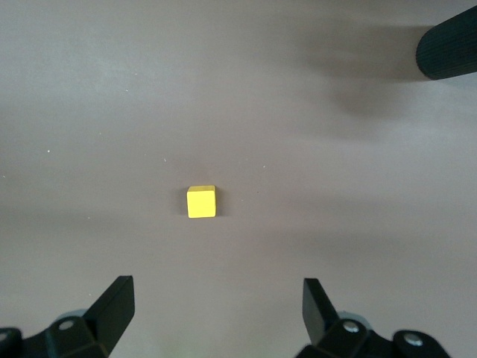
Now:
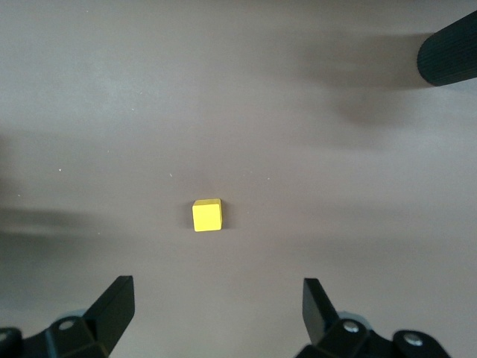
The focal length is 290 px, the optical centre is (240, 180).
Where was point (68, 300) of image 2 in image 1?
[55, 286]
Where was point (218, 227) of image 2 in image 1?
[212, 214]
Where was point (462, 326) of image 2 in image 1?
[444, 315]
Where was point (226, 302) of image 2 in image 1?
[217, 289]
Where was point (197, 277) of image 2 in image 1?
[188, 264]
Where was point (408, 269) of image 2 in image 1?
[396, 260]
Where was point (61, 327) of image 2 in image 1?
on the gripper
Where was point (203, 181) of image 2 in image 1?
[197, 167]
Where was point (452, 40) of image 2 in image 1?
[453, 33]
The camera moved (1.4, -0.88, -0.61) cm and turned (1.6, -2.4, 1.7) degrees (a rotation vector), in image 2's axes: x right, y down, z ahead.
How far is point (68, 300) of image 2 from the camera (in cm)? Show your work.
Match in image 1: (55, 286)
Lens distortion: small
Corrected for the turn = (55, 286) rotated by (-1.6, 2.4, -1.7) degrees = (73, 298)
Disparity in x = 73 − 68 = 5 px, too small to triangulate
Depth ≈ 61.1 cm
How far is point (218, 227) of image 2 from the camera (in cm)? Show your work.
Match in image 1: (212, 214)
Lens distortion: small
Corrected for the turn = (212, 214) rotated by (-1.6, 2.4, -1.7) degrees = (225, 223)
Disparity in x = 225 − 218 = 7 px, too small to triangulate
Depth ≈ 53.1 cm
